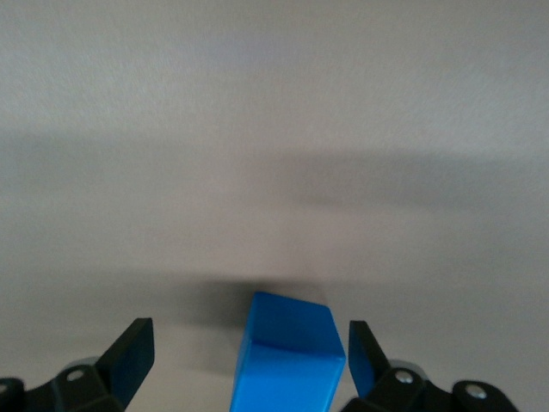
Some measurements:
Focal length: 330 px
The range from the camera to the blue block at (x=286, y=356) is 6.2 inches.
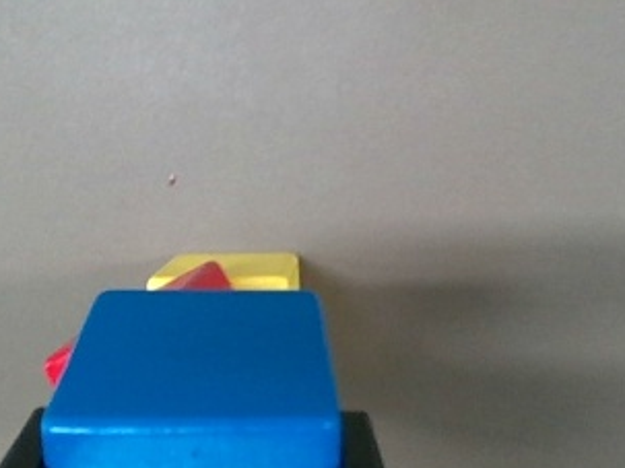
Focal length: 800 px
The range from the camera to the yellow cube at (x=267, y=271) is 11.4 inches.
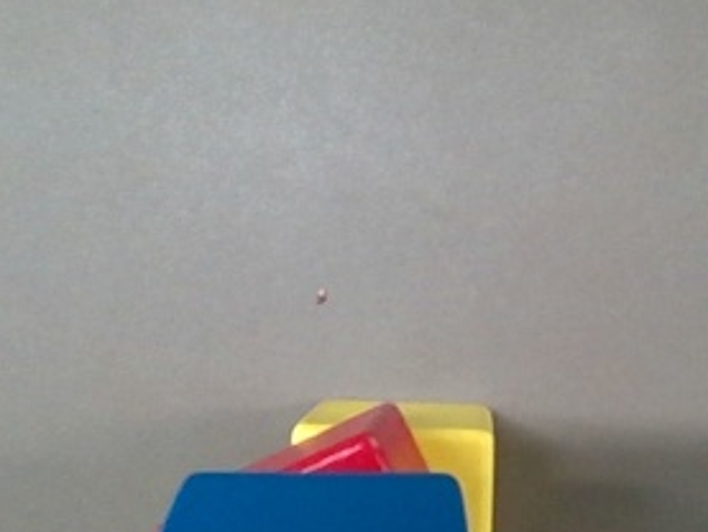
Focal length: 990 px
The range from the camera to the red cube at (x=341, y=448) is 8.3 inches.
